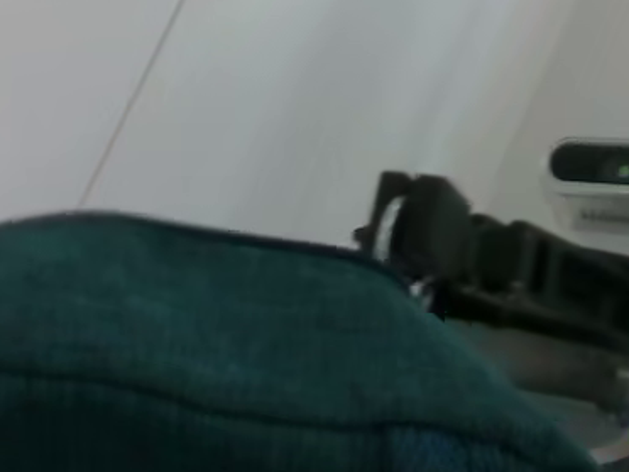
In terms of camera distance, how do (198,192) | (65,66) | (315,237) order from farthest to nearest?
(315,237), (198,192), (65,66)

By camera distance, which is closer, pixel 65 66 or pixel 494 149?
pixel 65 66

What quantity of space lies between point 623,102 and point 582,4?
0.189 m

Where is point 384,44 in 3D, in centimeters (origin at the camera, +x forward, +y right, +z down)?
(102.5, 7.0, -19.2)

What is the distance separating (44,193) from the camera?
64.6 cm

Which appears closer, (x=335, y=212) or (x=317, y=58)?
(x=317, y=58)

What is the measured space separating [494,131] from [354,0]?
2.239 feet

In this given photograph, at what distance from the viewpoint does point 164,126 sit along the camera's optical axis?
0.731 metres

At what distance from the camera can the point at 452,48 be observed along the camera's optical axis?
3.992 feet

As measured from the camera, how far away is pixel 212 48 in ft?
2.429

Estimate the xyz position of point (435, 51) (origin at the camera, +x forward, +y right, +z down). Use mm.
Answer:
(1165, 138, -211)

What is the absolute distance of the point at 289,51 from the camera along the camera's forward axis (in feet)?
2.779

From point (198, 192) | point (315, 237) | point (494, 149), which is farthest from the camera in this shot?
point (494, 149)

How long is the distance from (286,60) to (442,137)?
0.509 meters

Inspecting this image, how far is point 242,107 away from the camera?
2.682 feet

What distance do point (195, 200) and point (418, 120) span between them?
46.2 cm

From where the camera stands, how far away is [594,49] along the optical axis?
176.5 centimetres

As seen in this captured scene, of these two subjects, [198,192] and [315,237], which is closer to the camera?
[198,192]

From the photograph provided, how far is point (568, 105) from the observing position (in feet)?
5.703

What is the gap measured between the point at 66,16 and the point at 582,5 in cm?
135.8

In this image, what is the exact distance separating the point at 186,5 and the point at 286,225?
0.339m

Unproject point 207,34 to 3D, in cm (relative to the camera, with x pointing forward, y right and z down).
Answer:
(72.8, -7.7, -14.4)

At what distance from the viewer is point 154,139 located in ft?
2.384
